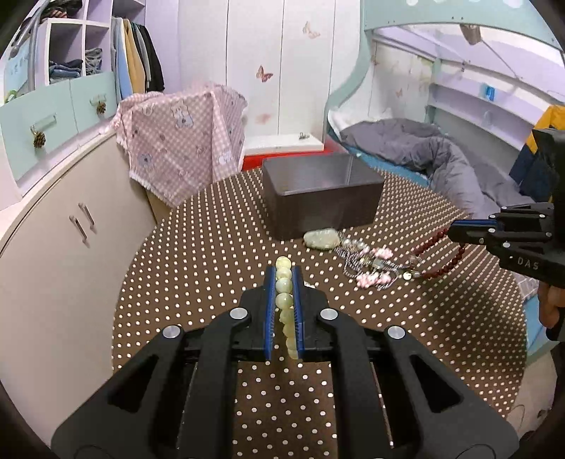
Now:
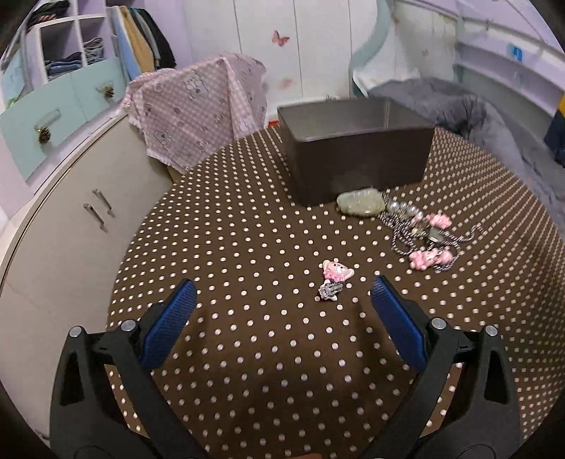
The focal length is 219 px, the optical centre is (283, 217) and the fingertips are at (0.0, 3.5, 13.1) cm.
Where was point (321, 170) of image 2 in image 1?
[293, 215]
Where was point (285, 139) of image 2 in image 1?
[267, 189]
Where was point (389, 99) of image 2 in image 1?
[353, 157]
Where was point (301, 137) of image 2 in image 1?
[280, 192]
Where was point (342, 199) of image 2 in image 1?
[308, 236]
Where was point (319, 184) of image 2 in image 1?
[291, 225]
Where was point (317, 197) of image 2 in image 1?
[289, 233]
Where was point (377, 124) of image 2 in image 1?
[339, 181]
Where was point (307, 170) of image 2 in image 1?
[283, 215]
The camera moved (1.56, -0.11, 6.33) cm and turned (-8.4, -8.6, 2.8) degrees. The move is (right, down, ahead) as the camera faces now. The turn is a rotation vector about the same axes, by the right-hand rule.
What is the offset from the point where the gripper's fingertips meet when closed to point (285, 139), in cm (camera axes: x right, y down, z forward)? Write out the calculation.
Match in image 1: (267, 189)
Lens distortion: too large to triangulate
Depth ≈ 19.8 cm
Right of the camera ≈ 0.2 cm
Down from the camera ≈ -7.4 cm
Offset = (right, down, depth) − fingertips = (0.2, -7.4, 19.8) − (0.0, 3.5, 13.1) = (0.2, -10.9, 6.7) cm
If I closed now, would that point be between the fingertips? no
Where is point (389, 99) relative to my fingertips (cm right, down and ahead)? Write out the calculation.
Match in image 1: (353, 157)
Lens distortion: too large to triangulate
Depth ≈ 21.2 cm
Right of the camera ≈ 12.8 cm
Down from the camera ≈ -14.2 cm
Offset = (right, down, depth) − fingertips = (12.8, -14.2, 21.2) − (0.0, 3.5, 13.1) = (12.8, -17.7, 8.1) cm
If I closed now, would that point be between the fingertips? no
